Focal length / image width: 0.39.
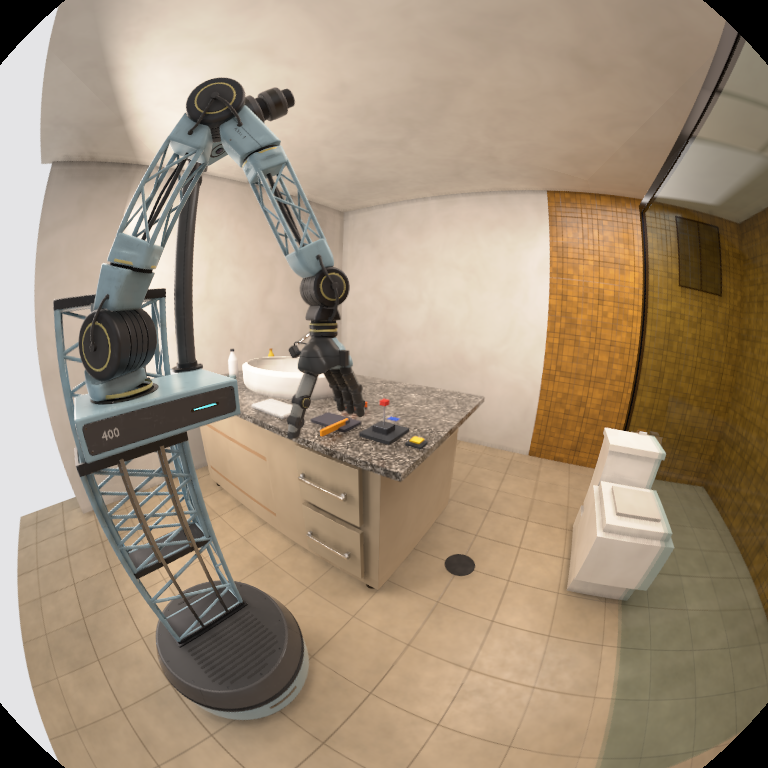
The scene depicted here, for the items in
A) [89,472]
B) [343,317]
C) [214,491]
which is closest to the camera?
[89,472]

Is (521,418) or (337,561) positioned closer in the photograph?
(337,561)

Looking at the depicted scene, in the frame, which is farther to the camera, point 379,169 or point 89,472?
point 379,169

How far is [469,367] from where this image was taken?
9.675ft

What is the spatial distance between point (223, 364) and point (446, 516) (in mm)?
2230

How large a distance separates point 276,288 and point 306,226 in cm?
255.9

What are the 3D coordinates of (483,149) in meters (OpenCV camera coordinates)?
(0.724, -1.706, 1.640)

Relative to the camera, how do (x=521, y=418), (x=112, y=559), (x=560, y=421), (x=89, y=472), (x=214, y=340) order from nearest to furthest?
(x=89, y=472), (x=112, y=559), (x=214, y=340), (x=560, y=421), (x=521, y=418)

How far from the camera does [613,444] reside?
4.268 ft

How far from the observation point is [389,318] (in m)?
3.339

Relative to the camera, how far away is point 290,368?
2185mm

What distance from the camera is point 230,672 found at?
559mm

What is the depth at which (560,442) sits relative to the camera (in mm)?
2557

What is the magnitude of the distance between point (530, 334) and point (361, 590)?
2.465 m

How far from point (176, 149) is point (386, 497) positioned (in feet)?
4.186

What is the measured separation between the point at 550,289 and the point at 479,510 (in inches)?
78.38

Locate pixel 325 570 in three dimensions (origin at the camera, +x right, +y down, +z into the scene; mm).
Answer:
(-323, 1031, 1422)

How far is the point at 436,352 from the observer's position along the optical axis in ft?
10.218

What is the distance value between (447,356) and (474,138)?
208.1 cm

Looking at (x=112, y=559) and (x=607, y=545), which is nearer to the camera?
(x=607, y=545)

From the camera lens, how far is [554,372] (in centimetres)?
248.8

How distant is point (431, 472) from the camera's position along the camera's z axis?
1556mm

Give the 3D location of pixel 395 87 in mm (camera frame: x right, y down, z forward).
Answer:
(61, -1567, 1039)
